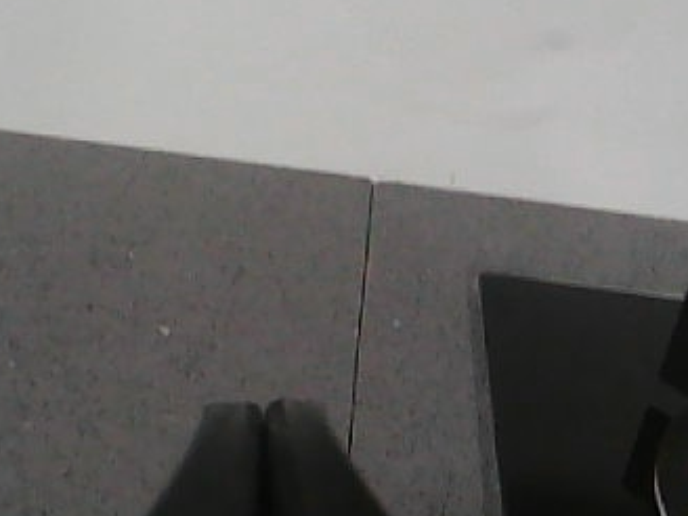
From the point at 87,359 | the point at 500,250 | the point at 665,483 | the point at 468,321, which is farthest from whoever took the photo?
the point at 500,250

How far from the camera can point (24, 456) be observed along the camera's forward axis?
15.87 inches

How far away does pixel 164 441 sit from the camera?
42.1 centimetres

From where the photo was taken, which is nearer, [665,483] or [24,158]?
[665,483]

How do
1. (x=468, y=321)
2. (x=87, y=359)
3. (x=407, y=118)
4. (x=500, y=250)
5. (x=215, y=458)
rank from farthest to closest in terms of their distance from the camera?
(x=407, y=118)
(x=500, y=250)
(x=468, y=321)
(x=87, y=359)
(x=215, y=458)

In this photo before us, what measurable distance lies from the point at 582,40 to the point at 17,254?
33.2 cm

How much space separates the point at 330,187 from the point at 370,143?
0.122 ft

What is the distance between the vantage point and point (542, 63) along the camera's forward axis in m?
0.602

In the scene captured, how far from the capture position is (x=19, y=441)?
0.410 metres

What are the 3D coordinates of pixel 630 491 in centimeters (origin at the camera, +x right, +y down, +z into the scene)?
(11.2, 9.1, 42.2)

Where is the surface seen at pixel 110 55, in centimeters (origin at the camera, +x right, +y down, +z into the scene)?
(-14.0, -12.2, 61.8)

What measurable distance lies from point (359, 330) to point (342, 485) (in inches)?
16.20

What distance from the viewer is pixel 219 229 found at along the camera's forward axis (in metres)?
0.570

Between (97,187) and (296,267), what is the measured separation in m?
0.135

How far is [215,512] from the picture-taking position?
90 mm

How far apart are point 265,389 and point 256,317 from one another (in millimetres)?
55

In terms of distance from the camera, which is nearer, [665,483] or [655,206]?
[665,483]

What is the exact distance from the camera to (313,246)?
1.860 feet

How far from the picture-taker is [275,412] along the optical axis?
0.372 feet

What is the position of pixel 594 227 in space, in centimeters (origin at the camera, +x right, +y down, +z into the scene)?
(14.7, -1.8, 62.3)

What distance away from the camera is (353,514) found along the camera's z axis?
0.092m

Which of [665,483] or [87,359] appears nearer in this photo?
[665,483]

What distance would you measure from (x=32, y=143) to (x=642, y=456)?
39.8 cm
